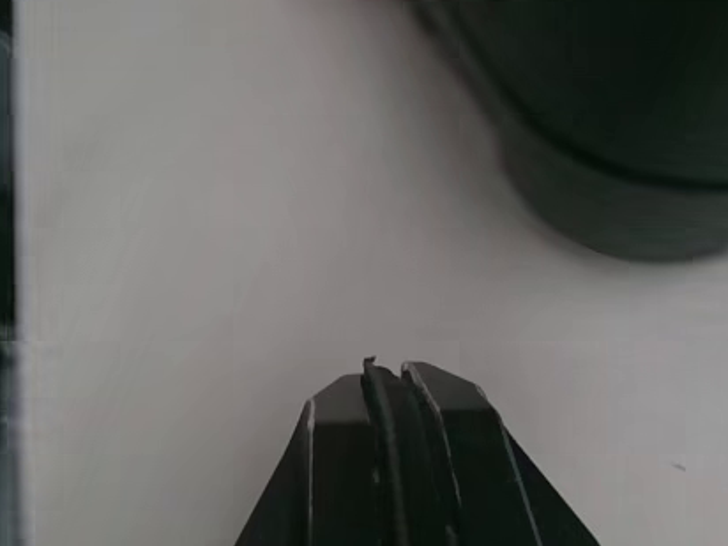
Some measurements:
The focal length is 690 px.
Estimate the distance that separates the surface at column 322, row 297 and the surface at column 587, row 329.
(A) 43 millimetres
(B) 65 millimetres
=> (A)
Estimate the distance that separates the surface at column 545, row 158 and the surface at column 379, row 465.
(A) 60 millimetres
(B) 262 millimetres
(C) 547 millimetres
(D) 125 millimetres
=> (A)
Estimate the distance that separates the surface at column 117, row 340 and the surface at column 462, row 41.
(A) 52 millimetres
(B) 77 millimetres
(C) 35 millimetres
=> (B)
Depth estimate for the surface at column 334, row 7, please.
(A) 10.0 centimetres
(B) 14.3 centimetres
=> (B)
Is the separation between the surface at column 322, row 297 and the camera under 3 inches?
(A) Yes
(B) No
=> (B)
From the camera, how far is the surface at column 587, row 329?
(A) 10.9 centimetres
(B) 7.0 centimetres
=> (A)
